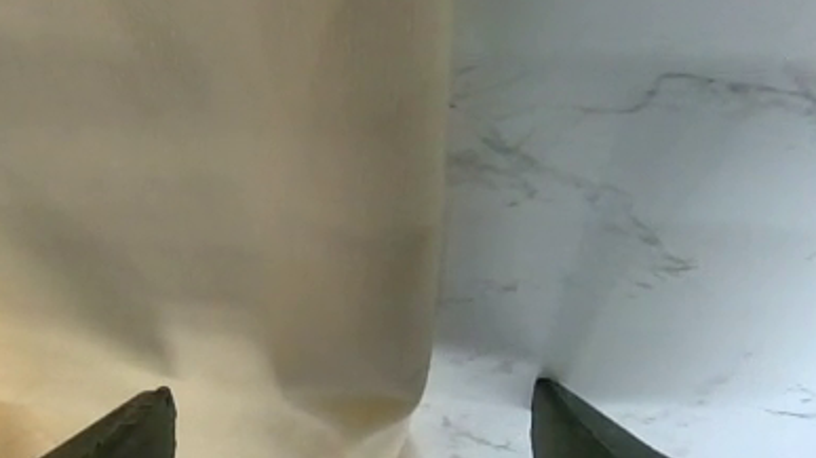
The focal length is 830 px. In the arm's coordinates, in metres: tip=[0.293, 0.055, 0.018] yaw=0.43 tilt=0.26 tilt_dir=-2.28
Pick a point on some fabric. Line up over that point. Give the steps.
Fabric: pixel (60, 81)
Where the gripper would land: (350, 400)
Error right in the picture ~ -0.038 m
Error up in the picture ~ 0.065 m
Picture right, in the arm's axes = (cos(yaw), sin(yaw)) = (cos(0.43), sin(0.43)) = (0.909, 0.417)
Picture up, in the arm's axes = (-sin(yaw), cos(yaw)) = (-0.417, 0.909)
Move = error right * picture right + error up * picture up = -0.038 * (0.909, 0.417) + 0.065 * (-0.417, 0.909) = (-0.062, 0.043) m
Goal = tip + move = (0.293, 0.055) + (-0.062, 0.043) = (0.231, 0.098) m
Length of the move = sqrt((-0.062)**2 + 0.043**2) = 0.075 m
Lined up before moving (within 0.02 m)? 0.075 >= 0.02, so no
